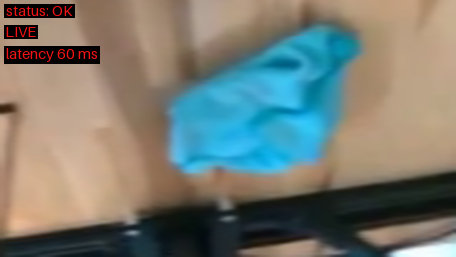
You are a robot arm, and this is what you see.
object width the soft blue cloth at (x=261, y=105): 177 mm
